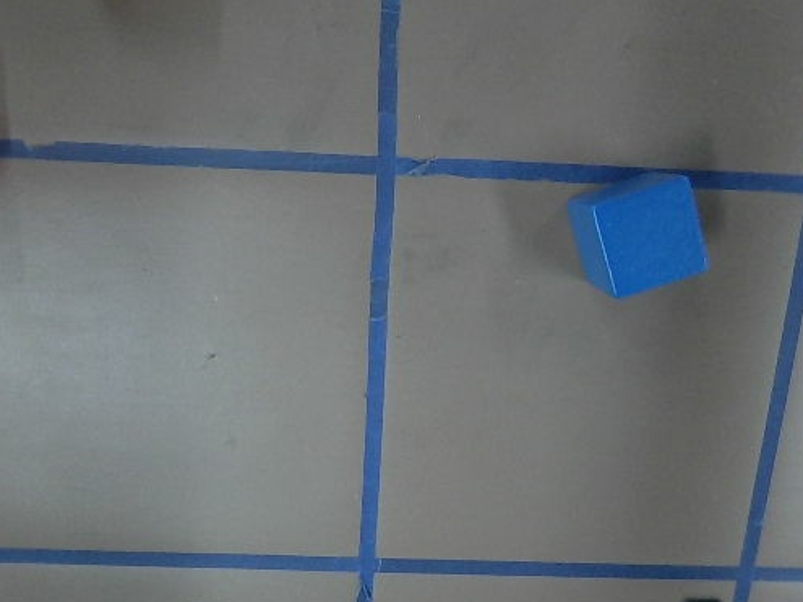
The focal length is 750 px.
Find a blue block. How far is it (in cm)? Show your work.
Position in the image: (636, 227)
Edge pixels: (624, 182), (655, 288)
Size in pixels = sqrt((655 - 624)**2 + (288 - 182)**2) = 110 px
Actual size ~ 5.6 cm
Distance = focal length * actual size / size in pixels = 750 * 5.6 / 110 = 38.2 cm
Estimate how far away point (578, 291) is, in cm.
42.6
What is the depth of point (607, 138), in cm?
40.5
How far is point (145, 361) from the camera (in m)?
0.428
